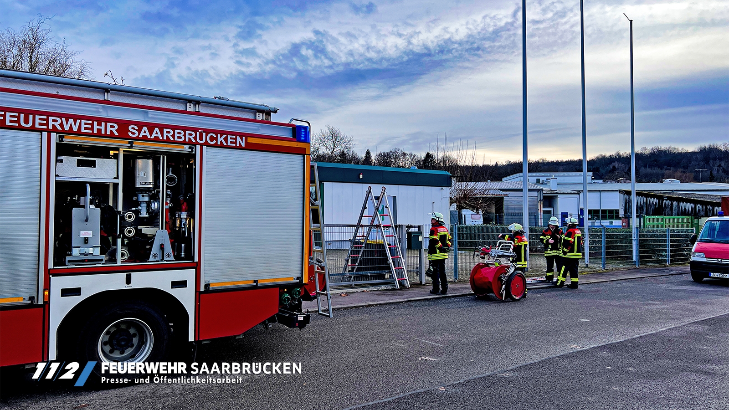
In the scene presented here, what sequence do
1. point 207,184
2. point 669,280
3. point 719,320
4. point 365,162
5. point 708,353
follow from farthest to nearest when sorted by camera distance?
point 365,162 → point 669,280 → point 719,320 → point 708,353 → point 207,184

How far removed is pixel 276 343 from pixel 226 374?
131cm

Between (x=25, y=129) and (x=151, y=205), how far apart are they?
141cm

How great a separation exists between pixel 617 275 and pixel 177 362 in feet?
47.9

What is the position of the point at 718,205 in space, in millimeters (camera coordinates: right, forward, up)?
(27201, 38219, -17)

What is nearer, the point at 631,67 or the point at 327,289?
the point at 327,289

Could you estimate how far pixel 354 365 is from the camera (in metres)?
5.77

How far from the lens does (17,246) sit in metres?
4.51

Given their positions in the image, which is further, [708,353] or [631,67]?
[631,67]

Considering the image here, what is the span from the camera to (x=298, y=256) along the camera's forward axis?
6090 mm

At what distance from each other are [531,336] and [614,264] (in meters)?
14.1

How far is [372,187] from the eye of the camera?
24.5 m

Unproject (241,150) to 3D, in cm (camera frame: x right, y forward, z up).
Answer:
(-140, 566, 62)

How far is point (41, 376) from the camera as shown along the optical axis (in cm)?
491

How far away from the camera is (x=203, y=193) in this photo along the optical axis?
540 centimetres

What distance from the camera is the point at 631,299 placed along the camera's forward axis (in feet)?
36.5

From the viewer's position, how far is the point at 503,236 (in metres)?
15.6

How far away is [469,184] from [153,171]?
128 ft

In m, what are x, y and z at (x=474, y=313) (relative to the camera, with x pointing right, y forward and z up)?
(2.01, 9.09, -1.98)

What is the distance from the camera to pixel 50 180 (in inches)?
184

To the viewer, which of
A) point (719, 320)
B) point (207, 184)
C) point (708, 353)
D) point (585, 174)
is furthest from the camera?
point (585, 174)

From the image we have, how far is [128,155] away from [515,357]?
5.07 m

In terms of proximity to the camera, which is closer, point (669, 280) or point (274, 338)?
point (274, 338)
